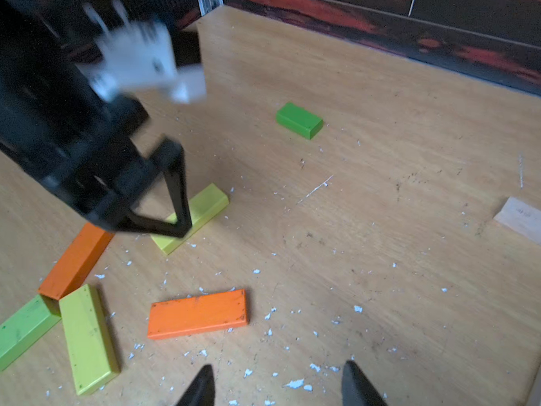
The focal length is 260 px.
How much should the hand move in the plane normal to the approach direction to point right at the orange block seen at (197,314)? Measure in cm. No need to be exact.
7 cm to the left, 9 cm down.
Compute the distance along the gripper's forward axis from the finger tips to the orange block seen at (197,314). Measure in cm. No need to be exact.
12 cm.
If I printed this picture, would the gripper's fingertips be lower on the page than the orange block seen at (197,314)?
Yes.
